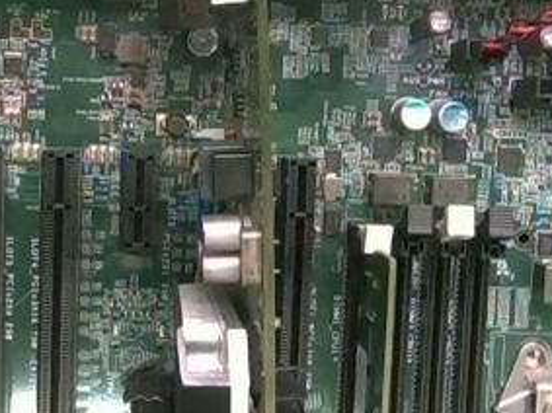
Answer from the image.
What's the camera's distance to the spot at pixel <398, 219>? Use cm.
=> 21.1 cm.
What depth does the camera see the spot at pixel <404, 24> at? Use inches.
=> 8.1 in.
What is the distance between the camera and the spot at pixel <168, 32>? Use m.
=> 0.198 m.
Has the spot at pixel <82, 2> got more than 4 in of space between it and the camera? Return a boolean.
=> True
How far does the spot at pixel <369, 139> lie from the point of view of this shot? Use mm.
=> 209 mm.
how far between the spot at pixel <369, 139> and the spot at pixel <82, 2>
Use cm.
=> 8.4 cm.
